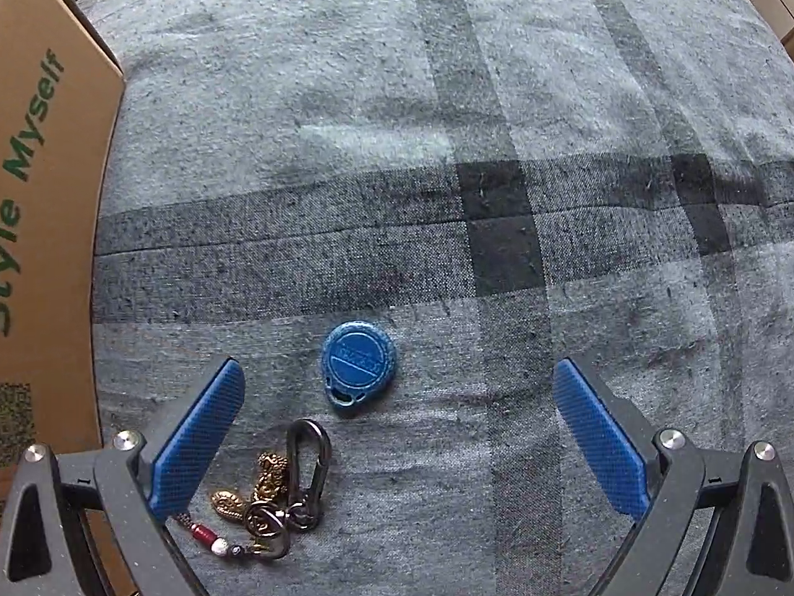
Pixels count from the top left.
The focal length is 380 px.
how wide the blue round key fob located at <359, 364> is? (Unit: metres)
roughly 0.028 metres
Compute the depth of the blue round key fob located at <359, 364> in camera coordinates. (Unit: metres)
I'd say 0.134 metres.
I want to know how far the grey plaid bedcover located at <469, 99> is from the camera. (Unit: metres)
About 0.165 metres from the camera.
